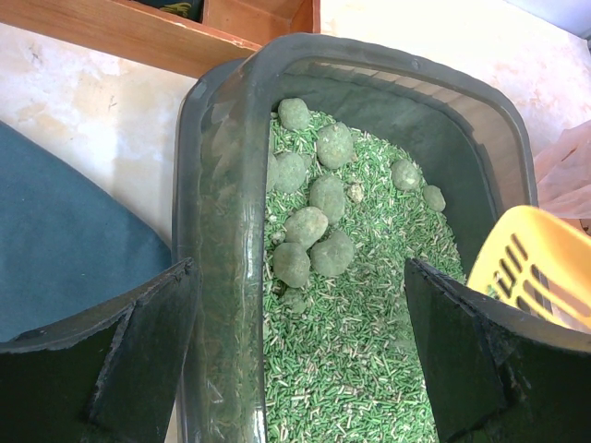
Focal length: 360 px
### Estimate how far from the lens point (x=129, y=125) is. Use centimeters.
24.1 cm

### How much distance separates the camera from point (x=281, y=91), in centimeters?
24.9 cm

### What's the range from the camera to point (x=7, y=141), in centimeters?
18.4 cm

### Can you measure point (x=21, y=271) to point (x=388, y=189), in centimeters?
25.7 cm

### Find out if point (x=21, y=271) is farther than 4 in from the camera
Yes

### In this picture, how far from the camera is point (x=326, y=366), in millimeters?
224 mm

